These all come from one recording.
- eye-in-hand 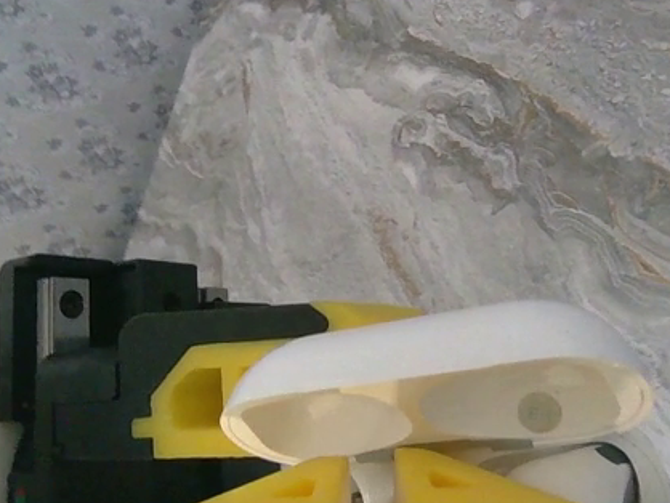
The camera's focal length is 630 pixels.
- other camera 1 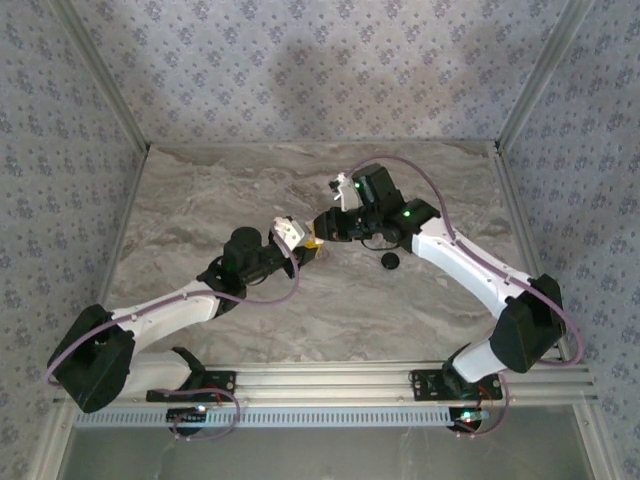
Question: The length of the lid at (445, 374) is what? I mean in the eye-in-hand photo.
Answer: About 5.6 cm.

